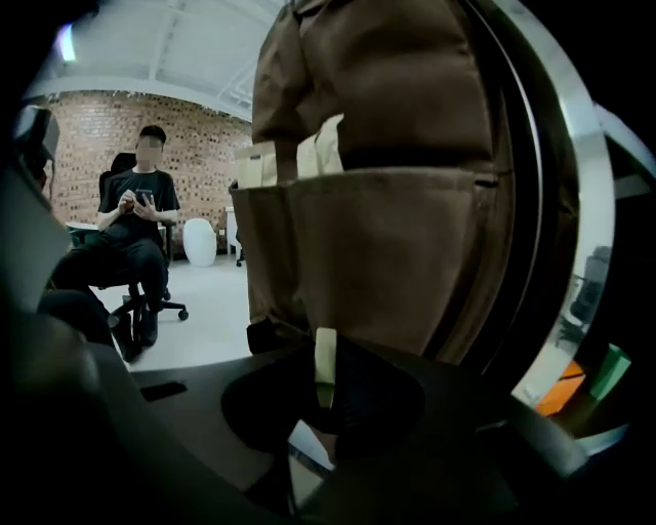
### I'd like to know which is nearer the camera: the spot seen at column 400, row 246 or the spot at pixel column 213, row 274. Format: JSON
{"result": "spot seen at column 400, row 246"}

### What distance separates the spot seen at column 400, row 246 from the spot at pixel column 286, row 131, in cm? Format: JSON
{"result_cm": 15.2}

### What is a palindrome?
It is a word or phrase that reads the same forwards and backwards.

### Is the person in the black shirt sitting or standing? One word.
Sitting

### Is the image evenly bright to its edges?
No, the edges and corners are very dark, while the room at the left is bright.

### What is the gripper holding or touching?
It seems to be at a pale strip by the bottom of the brown fabric, but it's unclear whether it is gripping it.

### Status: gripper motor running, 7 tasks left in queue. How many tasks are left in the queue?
7 tasks

